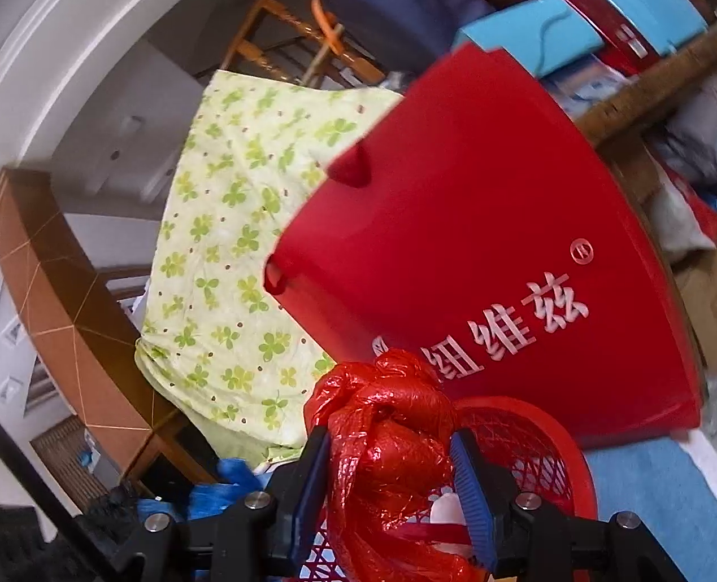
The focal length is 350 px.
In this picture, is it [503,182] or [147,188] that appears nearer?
[503,182]

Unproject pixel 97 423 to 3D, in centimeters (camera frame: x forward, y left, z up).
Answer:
(118.7, 124.7, -55.2)

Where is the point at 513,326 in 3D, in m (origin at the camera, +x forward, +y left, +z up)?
(0.223, -0.108, -0.023)

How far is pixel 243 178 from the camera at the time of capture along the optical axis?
4.244 ft

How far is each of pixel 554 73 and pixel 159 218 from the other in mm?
4036

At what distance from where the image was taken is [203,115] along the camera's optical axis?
1.31 m

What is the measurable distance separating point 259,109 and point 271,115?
10.5cm

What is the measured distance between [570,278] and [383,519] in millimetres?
180

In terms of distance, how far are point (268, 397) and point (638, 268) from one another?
124.0 cm

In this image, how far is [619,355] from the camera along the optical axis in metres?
0.19

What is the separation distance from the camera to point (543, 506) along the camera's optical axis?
0.200 feet

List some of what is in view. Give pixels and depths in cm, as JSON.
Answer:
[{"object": "crumpled red plastic bag", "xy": [397, 485], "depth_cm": 9.8}]

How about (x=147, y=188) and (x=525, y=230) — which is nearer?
(x=525, y=230)

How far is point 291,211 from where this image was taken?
96.5 centimetres

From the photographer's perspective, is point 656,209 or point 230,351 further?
point 230,351

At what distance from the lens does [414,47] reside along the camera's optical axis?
0.55 meters

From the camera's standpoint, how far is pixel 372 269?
251mm

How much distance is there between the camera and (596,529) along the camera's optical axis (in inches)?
2.05
